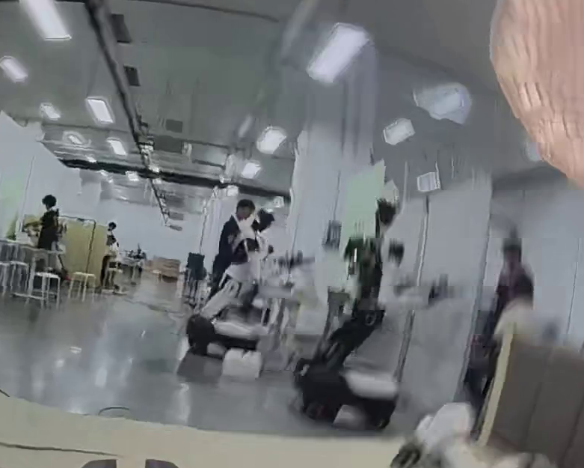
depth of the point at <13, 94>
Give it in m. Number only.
5.63
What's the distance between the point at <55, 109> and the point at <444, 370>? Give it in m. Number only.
6.50
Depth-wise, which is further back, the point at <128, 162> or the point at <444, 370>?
point at <128, 162>
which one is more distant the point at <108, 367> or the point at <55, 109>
point at <55, 109>
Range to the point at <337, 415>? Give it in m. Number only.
2.59
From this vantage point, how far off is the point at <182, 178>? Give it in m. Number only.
6.86
